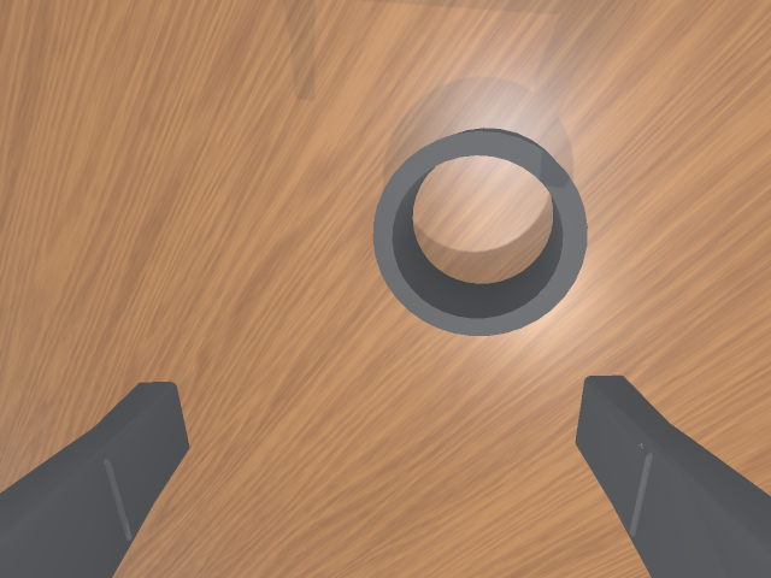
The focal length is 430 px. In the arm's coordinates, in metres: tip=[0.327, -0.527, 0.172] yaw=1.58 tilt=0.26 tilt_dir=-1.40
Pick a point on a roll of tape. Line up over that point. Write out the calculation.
Roll of tape: pixel (475, 299)
Spot straight below the gripper: (456, 239)
Gap right in the picture ~ 0.014 m
Gap up in the picture ~ -0.026 m
Picture right, in the arm's axes = (cos(yaw), sin(yaw)) = (cos(1.58), sin(1.58)) = (-0.009, 1.000)
Picture up, in the arm's axes = (-sin(yaw), cos(yaw)) = (-1.000, -0.009)
Move = gap right * picture right + gap up * picture up = 0.014 * (-0.009, 1.000) + (-0.026) * (-1.000, -0.009) = (0.026, 0.014) m
New position = tip + move = (0.327, -0.527) + (0.026, 0.014) = (0.353, -0.513) m
Distance to move = sqrt(0.026**2 + 0.014**2) = 0.030 m
Lined up to begin with (within 0.02 m)? 0.030 >= 0.02, so no
